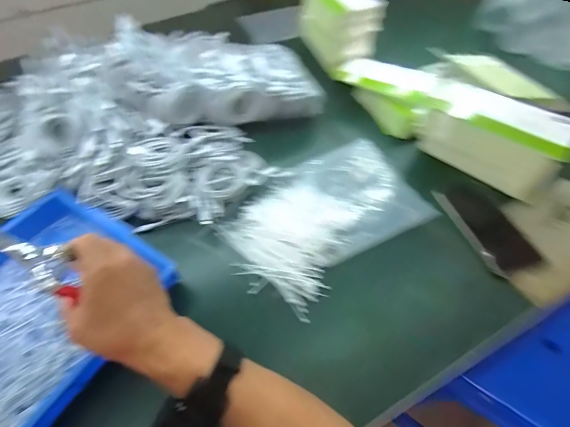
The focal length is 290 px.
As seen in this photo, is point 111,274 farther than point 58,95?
No

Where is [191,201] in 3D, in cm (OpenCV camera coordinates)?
(-15.6, -2.0, 47.7)

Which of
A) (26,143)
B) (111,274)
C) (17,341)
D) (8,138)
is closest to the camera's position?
(111,274)

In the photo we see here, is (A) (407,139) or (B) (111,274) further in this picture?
(A) (407,139)

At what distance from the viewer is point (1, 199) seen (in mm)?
495

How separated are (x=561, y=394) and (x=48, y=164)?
998mm

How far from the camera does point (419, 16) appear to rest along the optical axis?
2.805ft

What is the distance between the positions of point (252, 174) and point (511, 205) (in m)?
0.413

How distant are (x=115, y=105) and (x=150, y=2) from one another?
0.548 meters

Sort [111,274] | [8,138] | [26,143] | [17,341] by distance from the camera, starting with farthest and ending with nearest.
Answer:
1. [8,138]
2. [26,143]
3. [17,341]
4. [111,274]

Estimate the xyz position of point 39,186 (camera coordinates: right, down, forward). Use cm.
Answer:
(-41.5, -4.5, 46.8)

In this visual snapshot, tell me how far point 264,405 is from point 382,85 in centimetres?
55.9

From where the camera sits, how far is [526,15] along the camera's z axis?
66.4 cm

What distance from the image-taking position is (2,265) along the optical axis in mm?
423

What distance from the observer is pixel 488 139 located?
0.475 meters

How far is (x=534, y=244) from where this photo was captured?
44.4 cm

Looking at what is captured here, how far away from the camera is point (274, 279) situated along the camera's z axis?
0.422 m

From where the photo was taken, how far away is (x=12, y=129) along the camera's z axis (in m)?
0.570

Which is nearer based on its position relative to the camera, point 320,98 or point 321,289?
point 321,289

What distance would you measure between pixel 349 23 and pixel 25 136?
64.2 centimetres

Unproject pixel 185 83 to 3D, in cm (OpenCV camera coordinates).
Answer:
(-17.2, -22.3, 48.8)

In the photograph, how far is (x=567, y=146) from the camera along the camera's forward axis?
0.429 m

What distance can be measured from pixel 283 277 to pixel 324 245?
0.264ft
